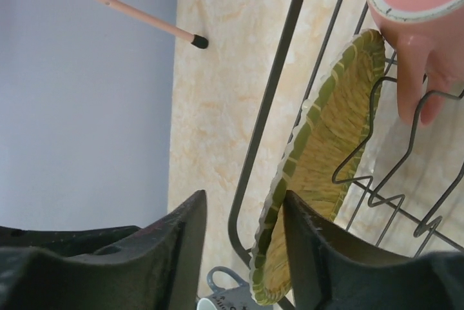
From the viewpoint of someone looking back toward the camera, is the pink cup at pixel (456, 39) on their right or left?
Left
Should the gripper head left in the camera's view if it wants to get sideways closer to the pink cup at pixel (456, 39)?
No
